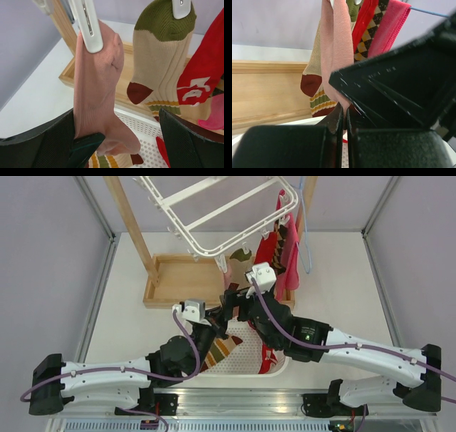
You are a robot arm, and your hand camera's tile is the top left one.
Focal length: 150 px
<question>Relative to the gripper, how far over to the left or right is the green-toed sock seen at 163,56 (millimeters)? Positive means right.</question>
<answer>55</answer>
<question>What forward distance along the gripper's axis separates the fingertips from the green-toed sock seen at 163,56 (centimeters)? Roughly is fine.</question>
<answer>6</answer>
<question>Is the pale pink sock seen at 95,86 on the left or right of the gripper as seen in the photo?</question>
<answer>left</answer>
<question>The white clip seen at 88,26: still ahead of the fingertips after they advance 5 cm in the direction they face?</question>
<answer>no</answer>
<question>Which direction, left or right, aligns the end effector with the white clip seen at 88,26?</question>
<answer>left</answer>
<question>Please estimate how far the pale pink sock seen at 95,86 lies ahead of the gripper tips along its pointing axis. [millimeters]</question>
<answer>7</answer>
